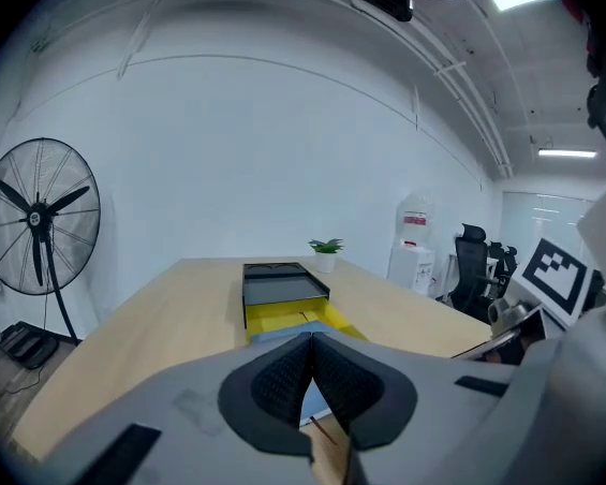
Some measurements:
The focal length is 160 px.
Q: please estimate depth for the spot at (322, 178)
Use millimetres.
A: Looks like 1032 millimetres.
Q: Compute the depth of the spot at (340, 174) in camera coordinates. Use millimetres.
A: It's about 1072 millimetres away.
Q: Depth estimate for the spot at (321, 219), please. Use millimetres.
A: 1073 millimetres or so.
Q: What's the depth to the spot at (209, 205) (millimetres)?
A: It's about 833 millimetres away.
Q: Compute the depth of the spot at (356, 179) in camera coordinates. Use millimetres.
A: About 1120 millimetres.
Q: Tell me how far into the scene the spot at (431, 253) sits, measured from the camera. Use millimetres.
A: Approximately 1154 millimetres.
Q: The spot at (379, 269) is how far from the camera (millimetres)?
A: Roughly 1320 millimetres.
